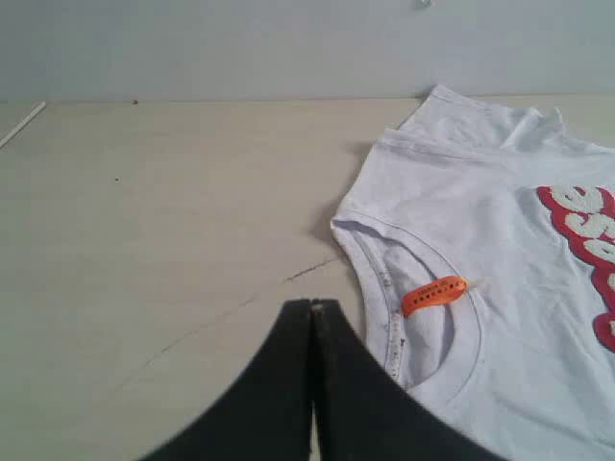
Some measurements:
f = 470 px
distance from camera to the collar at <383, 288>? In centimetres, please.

Approximately 36.7 centimetres.

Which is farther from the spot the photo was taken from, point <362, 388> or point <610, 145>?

Point <610, 145>.

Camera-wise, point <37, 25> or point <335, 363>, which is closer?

Point <335, 363>.

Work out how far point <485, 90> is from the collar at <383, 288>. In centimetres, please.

Approximately 41.6 centimetres.

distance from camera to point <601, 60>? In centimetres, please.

Approximately 63.4 centimetres.

